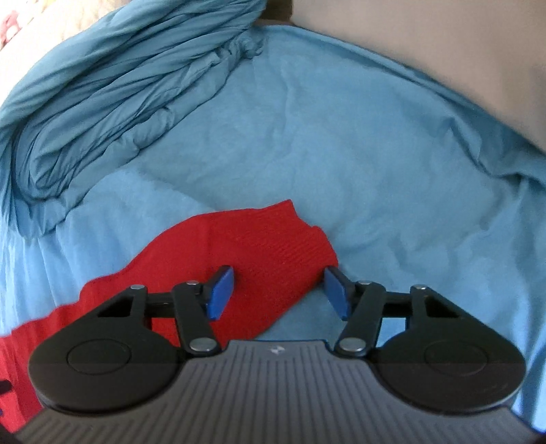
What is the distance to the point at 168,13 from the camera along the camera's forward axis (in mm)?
260

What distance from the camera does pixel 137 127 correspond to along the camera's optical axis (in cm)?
29.1

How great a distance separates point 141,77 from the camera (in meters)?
0.280

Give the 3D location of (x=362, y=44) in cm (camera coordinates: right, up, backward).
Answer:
(11.8, 23.7, -28.2)

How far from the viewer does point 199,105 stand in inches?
12.90

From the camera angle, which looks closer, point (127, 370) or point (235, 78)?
point (127, 370)

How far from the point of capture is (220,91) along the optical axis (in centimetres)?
33.8

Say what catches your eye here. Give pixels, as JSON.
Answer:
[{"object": "beige curtain", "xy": [460, 51]}]

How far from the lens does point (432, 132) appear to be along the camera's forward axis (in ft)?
0.718

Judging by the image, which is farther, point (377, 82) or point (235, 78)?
point (235, 78)

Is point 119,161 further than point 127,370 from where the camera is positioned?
Yes

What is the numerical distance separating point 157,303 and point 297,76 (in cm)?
32.0

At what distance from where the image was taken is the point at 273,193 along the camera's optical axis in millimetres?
223

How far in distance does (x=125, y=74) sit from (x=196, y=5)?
15.0cm

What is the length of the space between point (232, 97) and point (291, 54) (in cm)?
11.9

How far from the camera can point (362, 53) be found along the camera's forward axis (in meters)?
0.272

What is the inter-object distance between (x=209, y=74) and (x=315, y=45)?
0.167 metres

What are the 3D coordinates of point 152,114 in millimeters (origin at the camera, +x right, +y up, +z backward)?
(-174, 140, -306)
